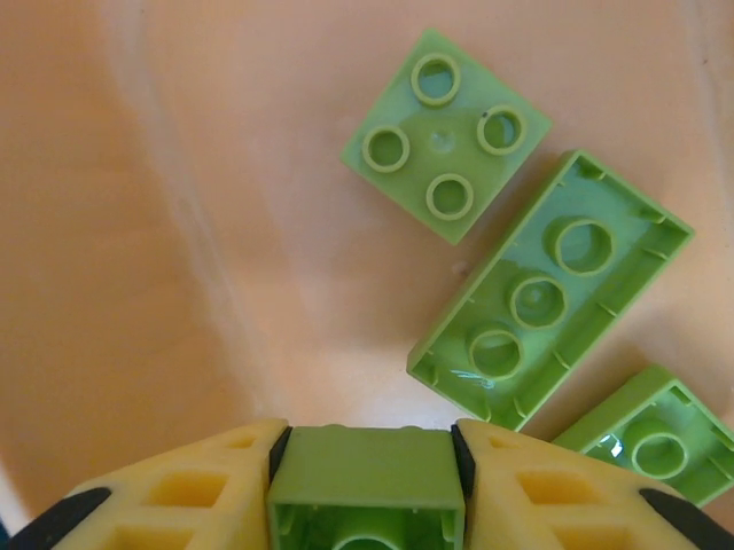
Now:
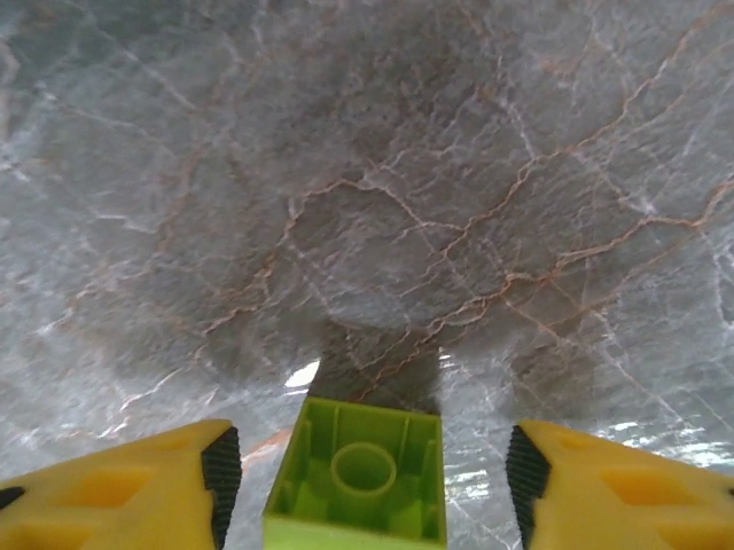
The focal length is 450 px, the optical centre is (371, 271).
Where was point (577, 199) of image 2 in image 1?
out of view
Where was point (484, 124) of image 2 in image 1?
out of view
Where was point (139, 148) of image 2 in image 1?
out of view
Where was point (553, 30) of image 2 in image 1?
out of view
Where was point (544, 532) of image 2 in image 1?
on the gripper
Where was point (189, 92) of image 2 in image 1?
out of view
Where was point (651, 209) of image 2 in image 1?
out of view
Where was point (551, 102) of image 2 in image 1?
out of view
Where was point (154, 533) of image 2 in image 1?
on the gripper
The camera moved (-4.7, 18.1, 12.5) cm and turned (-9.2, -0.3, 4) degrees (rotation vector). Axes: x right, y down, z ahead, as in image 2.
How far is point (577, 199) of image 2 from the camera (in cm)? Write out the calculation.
In image 1: out of view, so can't triangulate
Depth by eye ≈ 7.9 cm
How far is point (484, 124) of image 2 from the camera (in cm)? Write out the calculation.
In image 1: out of view, so can't triangulate
Depth by eye ≈ 7.6 cm
